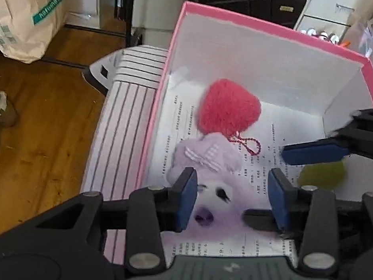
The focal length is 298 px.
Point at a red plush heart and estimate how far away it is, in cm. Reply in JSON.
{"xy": [228, 111], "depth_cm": 29.4}
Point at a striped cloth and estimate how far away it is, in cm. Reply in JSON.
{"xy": [125, 123], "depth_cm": 29.0}
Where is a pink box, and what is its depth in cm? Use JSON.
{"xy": [371, 71], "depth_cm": 28.6}
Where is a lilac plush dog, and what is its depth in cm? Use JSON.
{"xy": [216, 175], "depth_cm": 26.4}
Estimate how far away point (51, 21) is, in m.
0.875
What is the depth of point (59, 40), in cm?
114.4
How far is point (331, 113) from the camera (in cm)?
34.6
